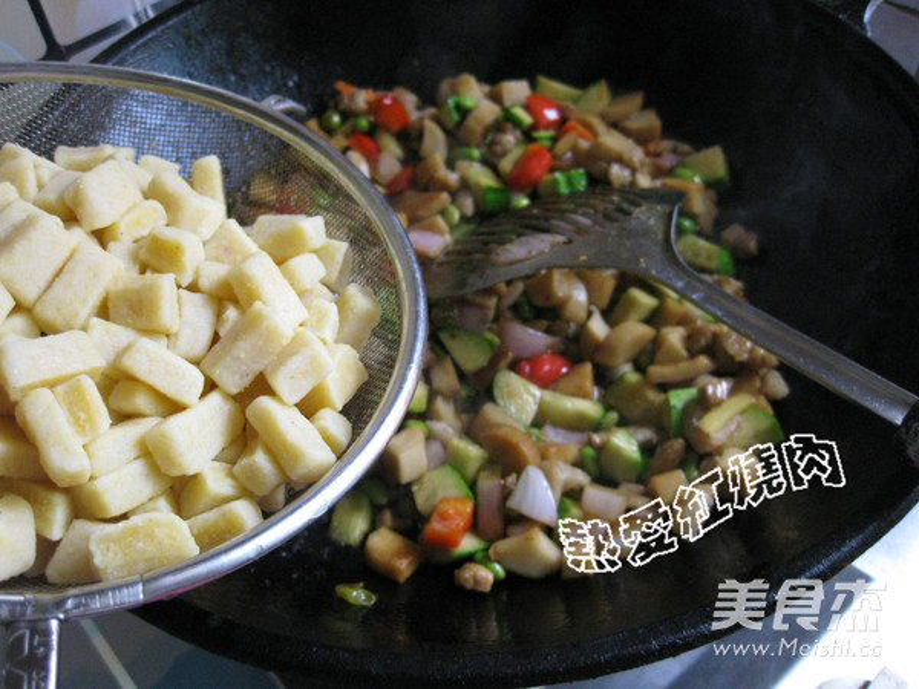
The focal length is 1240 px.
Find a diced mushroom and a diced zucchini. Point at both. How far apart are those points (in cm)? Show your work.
Diced mushroom: at (527, 555), depth ≈ 40.2 cm
Diced zucchini: at (569, 411), depth ≈ 44.8 cm
Offset across the image ≈ 4.8 cm
Depth offset = 44.8 - 40.2 = 4.6 cm
Distance = √(offset across the image² + depth offset²) = √(4.8² + 4.6²) = 6.6 cm
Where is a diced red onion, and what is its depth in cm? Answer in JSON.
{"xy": [526, 339], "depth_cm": 46.3}
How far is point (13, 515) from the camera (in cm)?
33.8
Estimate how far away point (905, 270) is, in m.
0.446
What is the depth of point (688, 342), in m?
0.462
